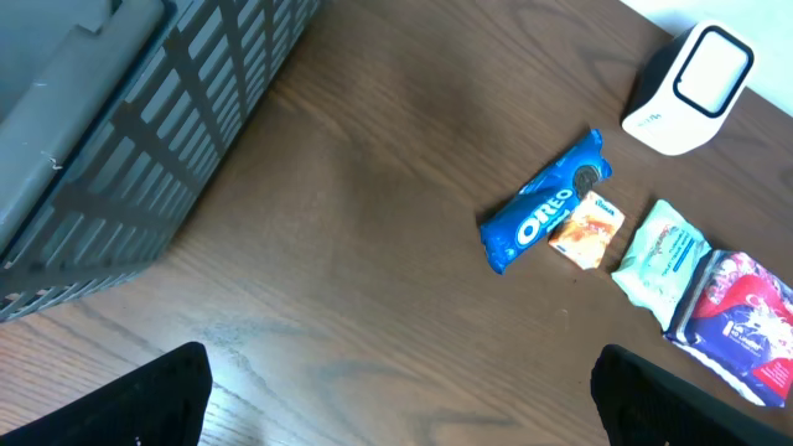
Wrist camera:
Q: Align with the blue packet near (547, 200): left or right? Use a full sentence.
A: With respect to the fingers, the blue packet near (547, 200) is located on the right.
Q: How far must I push the gripper forward so the fingertips line up with the blue packet near (547, 200)? I need it in millimetres. Use a full sentence.
A: Ignoring sideways offset, the blue packet near (547, 200) is ahead of the fingertips along the gripper's pointing direction by 312 mm.
